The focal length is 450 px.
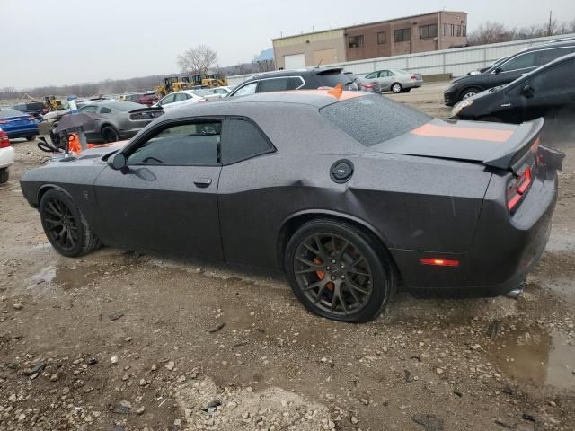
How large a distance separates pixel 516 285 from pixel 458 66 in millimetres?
37430

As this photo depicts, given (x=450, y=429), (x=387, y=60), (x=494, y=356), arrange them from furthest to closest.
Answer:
(x=387, y=60), (x=494, y=356), (x=450, y=429)

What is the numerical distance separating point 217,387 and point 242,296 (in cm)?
106

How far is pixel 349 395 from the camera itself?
2.47 m

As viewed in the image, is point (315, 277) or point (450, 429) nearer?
point (450, 429)

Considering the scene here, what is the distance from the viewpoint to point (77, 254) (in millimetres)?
4664

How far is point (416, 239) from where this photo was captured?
263 centimetres

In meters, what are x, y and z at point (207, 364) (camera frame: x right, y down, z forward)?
(-0.51, 0.93, 2.85)

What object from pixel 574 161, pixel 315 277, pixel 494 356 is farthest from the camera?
pixel 574 161

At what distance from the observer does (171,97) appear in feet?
58.5

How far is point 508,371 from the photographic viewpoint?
8.30ft

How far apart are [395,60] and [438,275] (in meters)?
40.0

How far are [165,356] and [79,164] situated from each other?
243 cm

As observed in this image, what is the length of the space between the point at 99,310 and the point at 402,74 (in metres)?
26.0

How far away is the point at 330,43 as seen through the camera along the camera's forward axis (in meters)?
62.3

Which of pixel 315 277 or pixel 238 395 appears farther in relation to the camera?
pixel 315 277

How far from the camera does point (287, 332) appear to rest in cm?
309

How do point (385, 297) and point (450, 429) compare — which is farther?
point (385, 297)

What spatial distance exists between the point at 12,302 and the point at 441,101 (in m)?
16.8

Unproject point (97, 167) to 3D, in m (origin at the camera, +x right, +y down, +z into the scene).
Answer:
(-1.78, -0.45, 4.26)

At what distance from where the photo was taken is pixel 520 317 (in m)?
3.00

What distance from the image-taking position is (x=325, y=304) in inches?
125

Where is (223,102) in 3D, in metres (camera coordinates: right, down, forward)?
(-0.51, -0.89, 3.59)
